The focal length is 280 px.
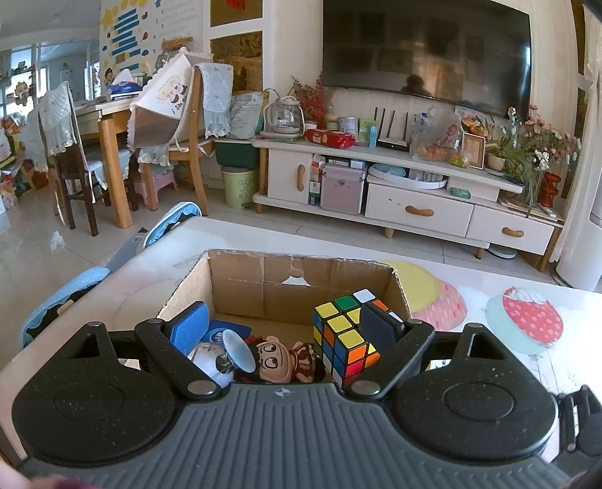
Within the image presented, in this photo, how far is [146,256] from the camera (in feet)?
1.615

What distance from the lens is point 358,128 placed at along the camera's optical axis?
1.338 m

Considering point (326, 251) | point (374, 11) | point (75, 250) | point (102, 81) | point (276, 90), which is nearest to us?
point (326, 251)

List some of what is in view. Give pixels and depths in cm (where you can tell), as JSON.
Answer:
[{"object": "cardboard box", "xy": [241, 280], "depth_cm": 33.1}, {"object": "doll", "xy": [275, 360]}, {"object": "white cup", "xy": [210, 357]}, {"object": "TV cabinet", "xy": [413, 196], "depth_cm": 122.4}]

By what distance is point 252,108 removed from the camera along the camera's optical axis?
1.509m

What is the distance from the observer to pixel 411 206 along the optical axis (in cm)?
123.9

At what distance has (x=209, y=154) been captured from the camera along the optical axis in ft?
4.998

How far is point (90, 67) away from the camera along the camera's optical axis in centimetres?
180.0

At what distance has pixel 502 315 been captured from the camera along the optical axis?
0.332m

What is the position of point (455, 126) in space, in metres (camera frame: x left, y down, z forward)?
(-0.801, -0.531, 1.049)

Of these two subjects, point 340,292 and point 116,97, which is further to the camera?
point 116,97

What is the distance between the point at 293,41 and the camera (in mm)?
1306

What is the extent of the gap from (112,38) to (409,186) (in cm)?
257.9

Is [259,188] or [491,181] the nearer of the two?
[491,181]

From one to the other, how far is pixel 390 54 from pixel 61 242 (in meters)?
2.166

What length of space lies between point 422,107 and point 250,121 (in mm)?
987

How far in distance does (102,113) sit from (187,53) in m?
0.522

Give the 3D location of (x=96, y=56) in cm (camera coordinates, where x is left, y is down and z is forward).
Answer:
(178.6, -173.2, 172.0)
